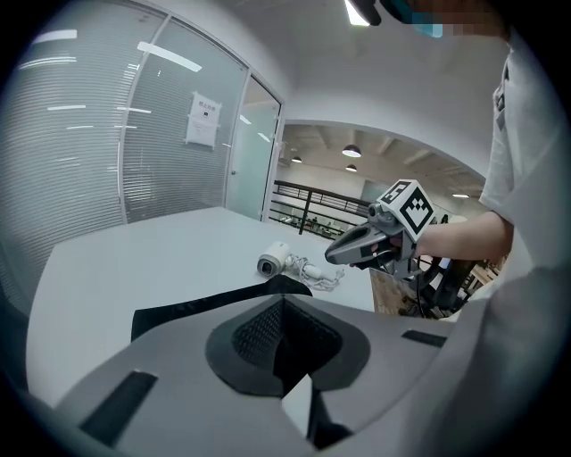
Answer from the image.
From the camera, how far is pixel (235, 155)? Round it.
Around 1.6m
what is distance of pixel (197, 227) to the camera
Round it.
Around 0.5m
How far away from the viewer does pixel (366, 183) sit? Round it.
Around 4.7m
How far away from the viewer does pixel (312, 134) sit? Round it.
Around 4.3m
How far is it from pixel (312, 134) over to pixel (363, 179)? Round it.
Around 2.5m
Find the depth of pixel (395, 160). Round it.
Around 3.8m
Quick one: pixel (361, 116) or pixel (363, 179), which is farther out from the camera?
Pixel (363, 179)
